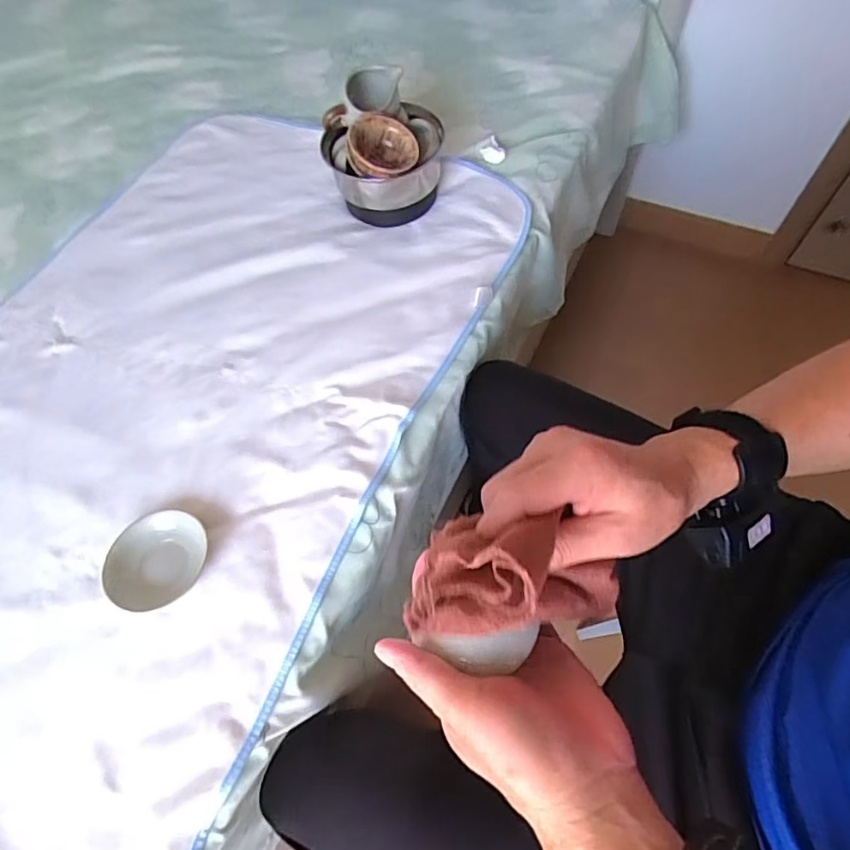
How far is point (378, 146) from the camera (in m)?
0.654
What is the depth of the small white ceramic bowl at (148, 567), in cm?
52.0
